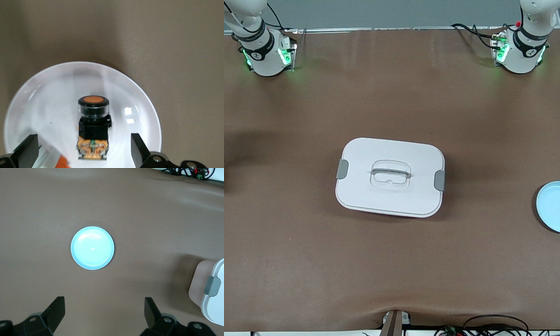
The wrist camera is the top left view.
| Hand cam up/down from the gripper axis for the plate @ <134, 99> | Up |
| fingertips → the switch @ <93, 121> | 1.8 cm |
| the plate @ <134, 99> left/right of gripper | Right |
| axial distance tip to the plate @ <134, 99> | 2.3 cm |
